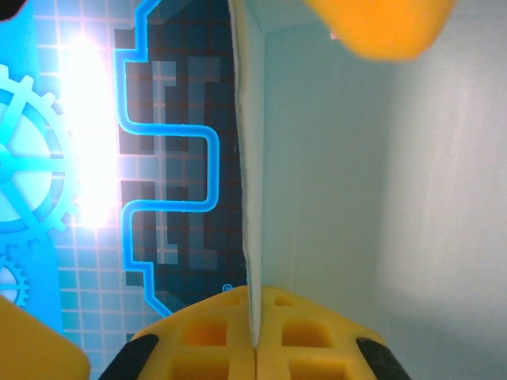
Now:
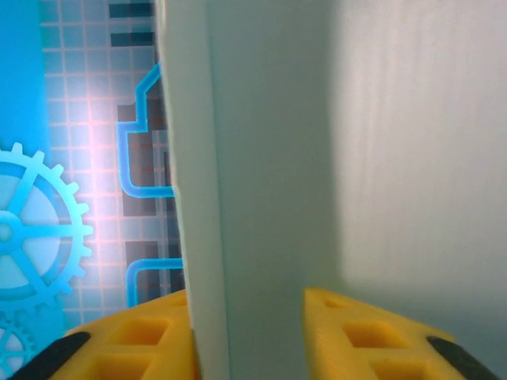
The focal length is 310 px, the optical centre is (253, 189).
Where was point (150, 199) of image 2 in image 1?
[149, 136]
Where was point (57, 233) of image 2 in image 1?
[49, 168]
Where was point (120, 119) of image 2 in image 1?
[117, 46]
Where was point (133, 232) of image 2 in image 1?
[129, 171]
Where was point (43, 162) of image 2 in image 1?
[33, 89]
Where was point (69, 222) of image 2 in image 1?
[61, 157]
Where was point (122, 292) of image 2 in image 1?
[117, 232]
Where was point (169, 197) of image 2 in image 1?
[169, 136]
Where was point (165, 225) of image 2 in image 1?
[163, 165]
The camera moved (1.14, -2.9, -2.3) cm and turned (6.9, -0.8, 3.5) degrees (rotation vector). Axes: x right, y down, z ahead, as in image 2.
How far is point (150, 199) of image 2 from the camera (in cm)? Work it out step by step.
Match in image 1: (149, 136)
Lens distortion: small
Without the rotation = (149, 136) rotated by (-6.9, 0.8, -3.5) degrees = (153, 180)
Shift in y = 180 - 199 = -19 px
Pixels from centre = 180 - 189 = -9 px
Depth = (focal length · move down - pixels from centre · move ahead) / shift = (310 · (-2.9) - (-9) · (-2.3)) / (-19) = (-899 - 20.7) / (-19) = -919.7 / (-19) = 48.4 cm
